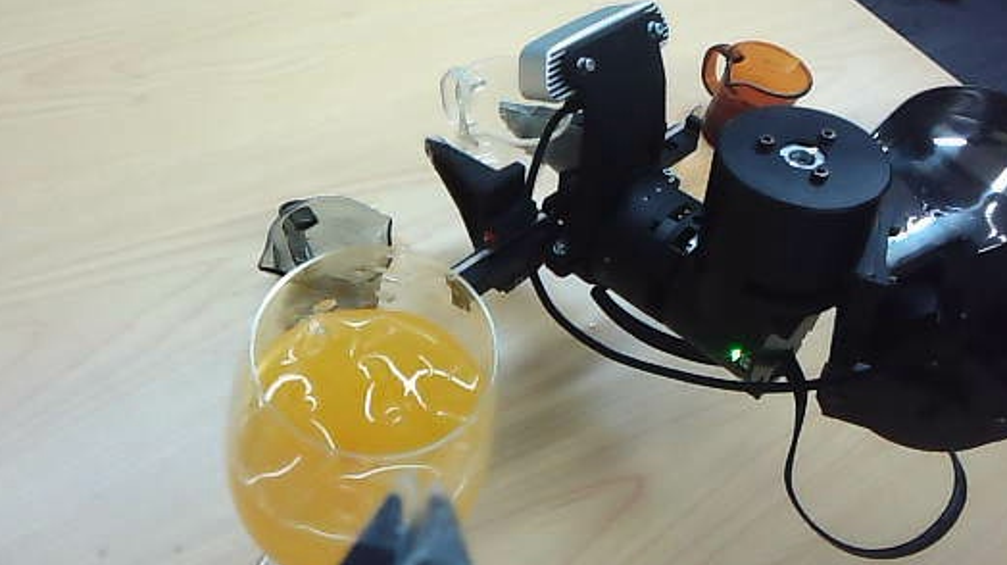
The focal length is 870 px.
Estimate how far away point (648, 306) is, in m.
0.383
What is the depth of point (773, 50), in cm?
60.6
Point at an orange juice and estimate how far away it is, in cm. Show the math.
Pixel: (369, 410)
Edge pixels: (232, 490), (479, 365)
Size in pixels = √((479 − 232)² + (490 − 365)²) = 277 px
Physical size ≈ 7.8 cm
Distance from the camera = focal length × physical size / size in pixels = 870 × 7.8 / 277 = 24.5 cm
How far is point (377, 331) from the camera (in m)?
0.267
